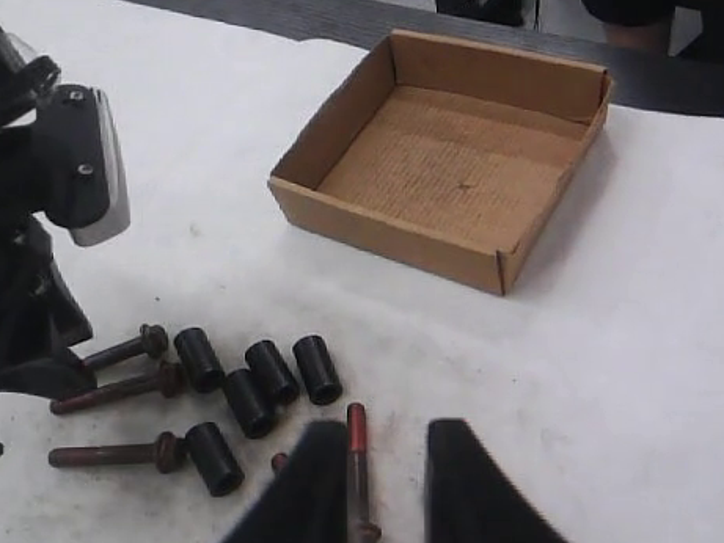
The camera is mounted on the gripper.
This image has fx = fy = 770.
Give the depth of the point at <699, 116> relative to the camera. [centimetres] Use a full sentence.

The point at <699, 116> sits 47.8 centimetres from the camera.

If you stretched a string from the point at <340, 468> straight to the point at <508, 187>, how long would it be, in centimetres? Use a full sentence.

The segment joining the point at <340, 468> and the point at <508, 187> has a length of 38.6 centimetres.

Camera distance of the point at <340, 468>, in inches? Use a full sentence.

From where the picture was taken, the point at <340, 468> is about 3.9 inches away.

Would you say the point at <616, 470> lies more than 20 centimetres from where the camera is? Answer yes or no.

Yes

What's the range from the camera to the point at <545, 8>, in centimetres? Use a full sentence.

The point at <545, 8> is at a depth of 171.0 centimetres.

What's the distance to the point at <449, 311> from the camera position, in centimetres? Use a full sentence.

Relative to the camera, the point at <449, 311> sits at a depth of 42.0 centimetres.

